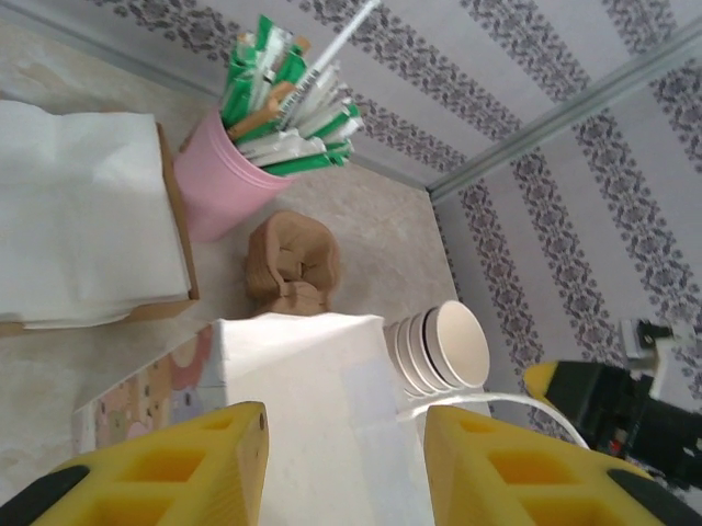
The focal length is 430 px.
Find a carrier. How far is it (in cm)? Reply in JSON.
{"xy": [291, 264], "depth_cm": 54.5}
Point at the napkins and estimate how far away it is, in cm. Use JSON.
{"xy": [77, 209], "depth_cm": 37.7}
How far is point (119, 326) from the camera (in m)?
0.416
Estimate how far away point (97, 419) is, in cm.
31.7
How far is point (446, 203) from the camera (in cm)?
103.1
